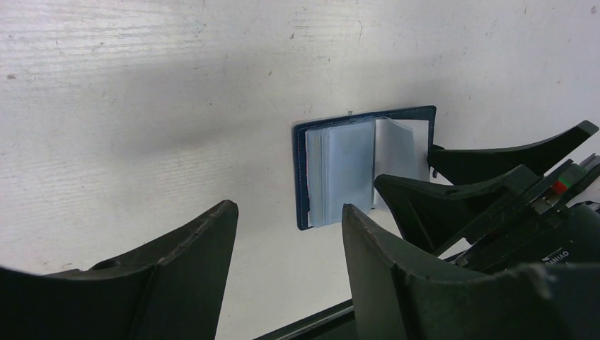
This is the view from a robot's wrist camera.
1. What is the distance between the surface at x=296, y=225 and the surface at x=475, y=93, measured point to point, in cm? Return JSON.
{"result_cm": 25.9}
2. The surface at x=430, y=171 is how far from the camera, in cm? Return JSON.
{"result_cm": 33.0}
3. How much is the distance from the surface at x=430, y=171 to the surface at x=97, y=74, in cm? Return JSON.
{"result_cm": 31.0}
